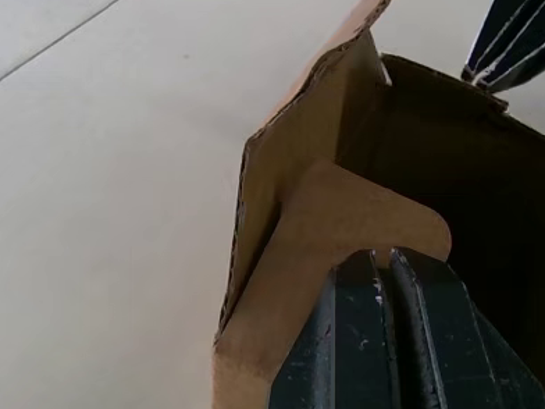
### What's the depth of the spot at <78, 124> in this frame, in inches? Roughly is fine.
I'd say 9 inches.

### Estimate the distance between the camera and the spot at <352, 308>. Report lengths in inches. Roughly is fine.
It's roughly 3 inches from the lens.

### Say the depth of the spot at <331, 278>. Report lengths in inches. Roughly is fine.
Roughly 3 inches from the viewpoint.

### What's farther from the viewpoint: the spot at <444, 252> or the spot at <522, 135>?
It's the spot at <522, 135>.

